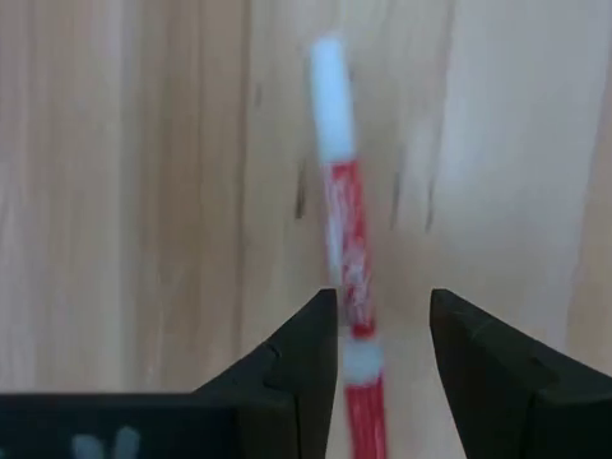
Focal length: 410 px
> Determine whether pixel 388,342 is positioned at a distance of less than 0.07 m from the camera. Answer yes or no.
no
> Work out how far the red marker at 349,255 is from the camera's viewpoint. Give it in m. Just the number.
0.11
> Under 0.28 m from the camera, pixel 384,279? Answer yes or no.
yes
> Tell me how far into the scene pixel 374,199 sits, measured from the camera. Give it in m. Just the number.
0.11
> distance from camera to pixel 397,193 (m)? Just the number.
0.11
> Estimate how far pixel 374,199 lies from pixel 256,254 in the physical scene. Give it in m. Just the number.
0.04
